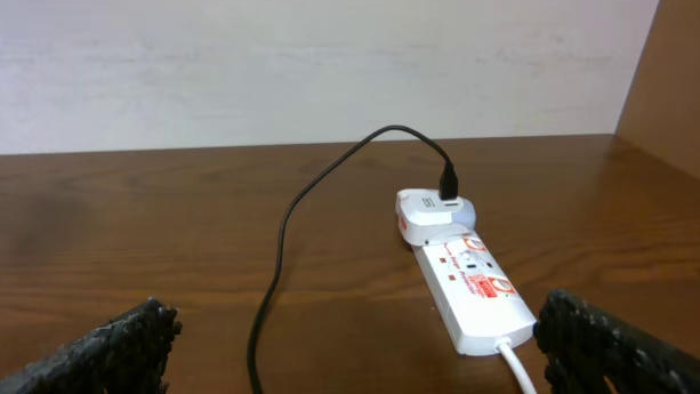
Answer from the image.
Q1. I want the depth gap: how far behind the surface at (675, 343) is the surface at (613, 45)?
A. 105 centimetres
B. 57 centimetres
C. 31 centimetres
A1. C

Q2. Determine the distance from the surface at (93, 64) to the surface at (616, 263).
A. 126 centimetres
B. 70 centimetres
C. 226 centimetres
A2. B

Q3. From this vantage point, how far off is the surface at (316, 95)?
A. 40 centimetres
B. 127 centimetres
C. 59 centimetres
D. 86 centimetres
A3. C

